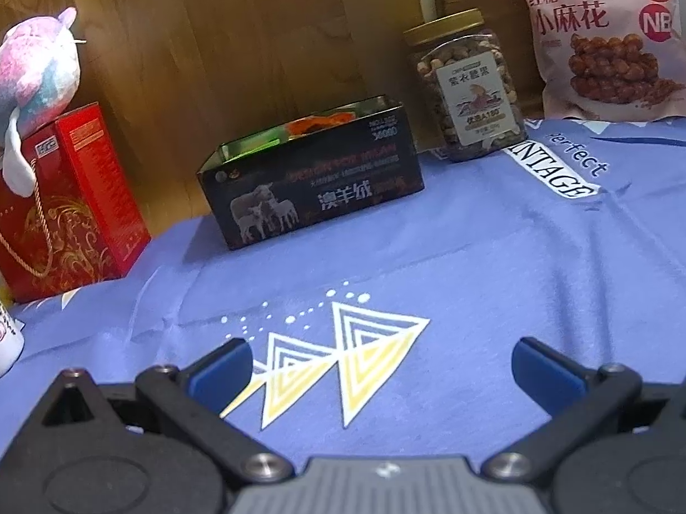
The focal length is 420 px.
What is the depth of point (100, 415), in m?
0.066
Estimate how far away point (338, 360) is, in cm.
23.1
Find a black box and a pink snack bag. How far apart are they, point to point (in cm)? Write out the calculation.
Black box: pixel (316, 180), depth ≈ 37.7 cm
Pink snack bag: pixel (607, 25), depth ≈ 35.8 cm
Offset across the image ≈ 35.4 cm
Depth offset = 37.7 - 35.8 = 1.9 cm
Straight-line distance = √(offset across the image² + depth offset²) = √(35.4² + 1.9²) = 35.5 cm
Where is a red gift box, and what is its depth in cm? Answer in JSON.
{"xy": [60, 208], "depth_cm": 35.7}
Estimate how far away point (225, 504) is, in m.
0.050
